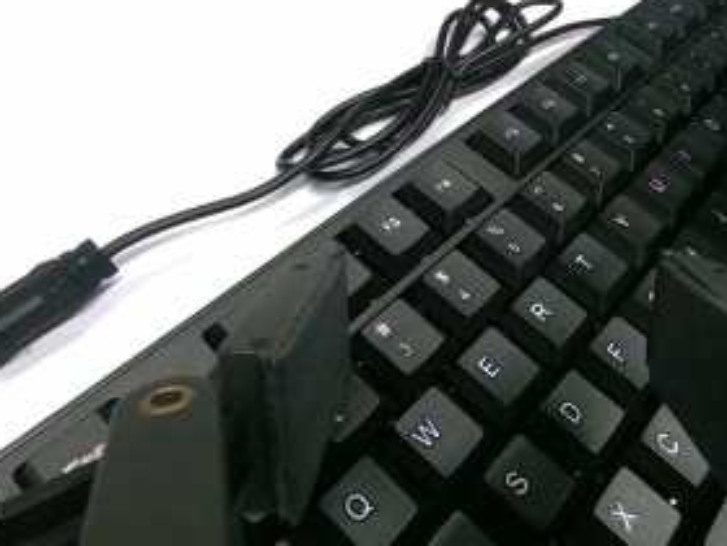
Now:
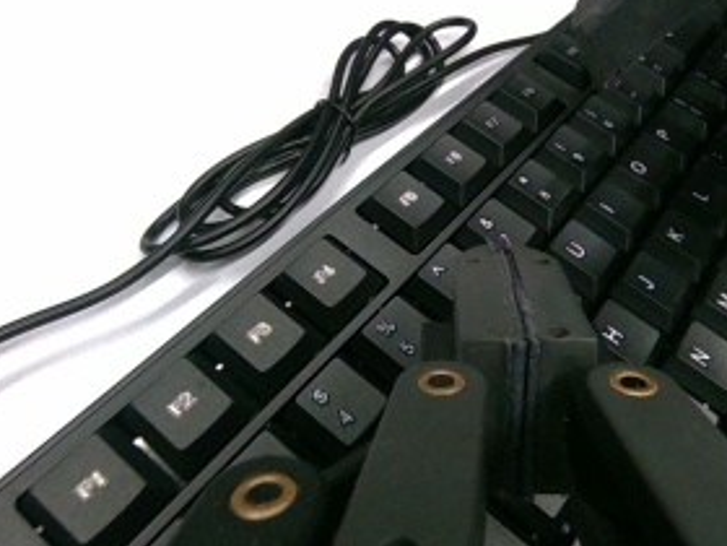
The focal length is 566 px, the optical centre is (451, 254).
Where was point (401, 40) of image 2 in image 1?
[492, 15]
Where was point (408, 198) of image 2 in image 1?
[512, 133]
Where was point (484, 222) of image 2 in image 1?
[576, 157]
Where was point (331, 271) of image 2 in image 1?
[448, 184]
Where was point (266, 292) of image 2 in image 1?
[394, 196]
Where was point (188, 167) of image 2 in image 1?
[310, 109]
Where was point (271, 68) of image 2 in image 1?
[378, 34]
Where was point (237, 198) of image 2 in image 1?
[356, 133]
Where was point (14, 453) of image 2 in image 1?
[180, 317]
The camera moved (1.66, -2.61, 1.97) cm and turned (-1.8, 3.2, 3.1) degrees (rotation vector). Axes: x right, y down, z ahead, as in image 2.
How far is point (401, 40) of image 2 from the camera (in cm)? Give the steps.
Match in image 1: (492, 15)
Lens distortion: small
With the camera's turn undone = (492, 15) rotated by (1.8, -3.2, -3.1) degrees = (447, -7)
Shift in y = -7 − 40 = -47 px
Pixels from centre = -7 − 254 = -261 px
Depth = (focal length × move down − pixels from centre × move ahead) ÷ shift = (566 × (-2.61) − (-261) × 1.97) ÷ (-47) = (-1477.26 − (-514.17)) ÷ (-47) = -963.09 ÷ (-47) = 20.5 cm
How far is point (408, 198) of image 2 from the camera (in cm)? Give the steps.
Match in image 1: (512, 133)
Lens distortion: small
With the camera's turn undone = (512, 133) rotated by (1.8, -3.2, -3.1) degrees = (473, 113)
Shift in y = 113 − 198 = -85 px
Pixels from centre = 113 − 254 = -141 px
Depth = (focal length × move down − pixels from centre × move ahead) ÷ shift = (566 × (-2.61) − (-141) × 1.97) ÷ (-85) = (-1477.26 − (-277.77)) ÷ (-85) = -1199.49 ÷ (-85) = 14.1 cm
